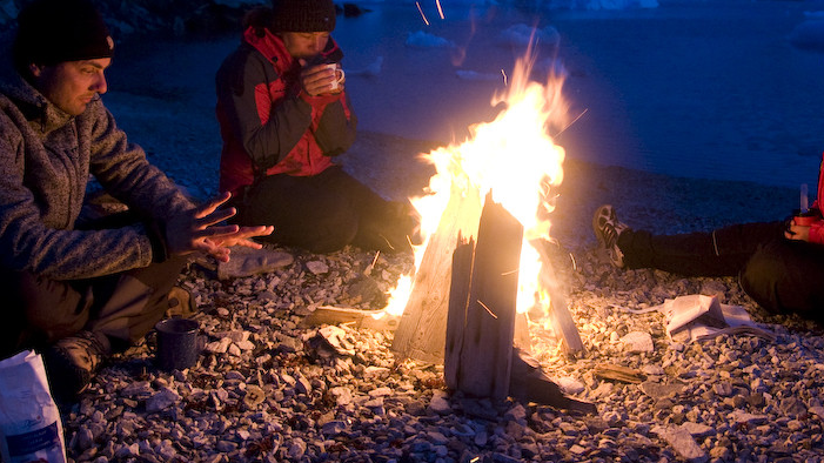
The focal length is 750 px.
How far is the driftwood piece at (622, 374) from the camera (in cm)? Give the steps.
Endpoints: (594, 370), (645, 377)
Actual span ≈ 24.2 cm
Span in pixels = √((645 − 594)² + (377 − 370)²) = 51 px
Distance from the camera = focal length × actual span / span in pixels = 750 × 24.2 / 51 = 355.9 cm
